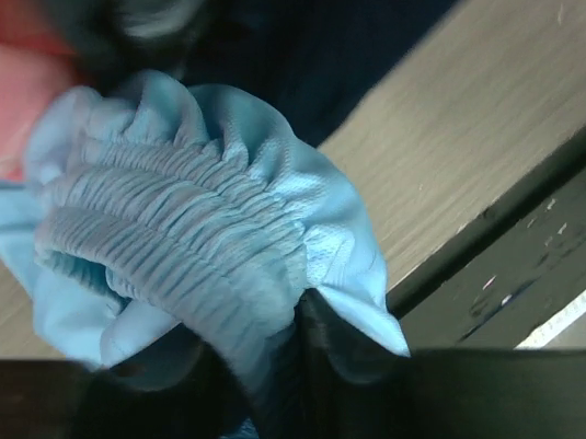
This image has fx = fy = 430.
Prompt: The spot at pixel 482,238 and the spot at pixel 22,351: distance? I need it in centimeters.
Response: My estimate is 42.5 cm.

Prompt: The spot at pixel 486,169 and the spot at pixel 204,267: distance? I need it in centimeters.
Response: My estimate is 35.4 cm.

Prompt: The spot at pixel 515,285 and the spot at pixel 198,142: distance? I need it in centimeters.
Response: My estimate is 38.1 cm.

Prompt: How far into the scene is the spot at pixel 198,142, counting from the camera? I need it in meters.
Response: Its depth is about 0.150 m.

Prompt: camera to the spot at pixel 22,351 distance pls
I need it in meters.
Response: Estimated at 0.343 m.

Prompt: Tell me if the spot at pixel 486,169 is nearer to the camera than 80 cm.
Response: Yes

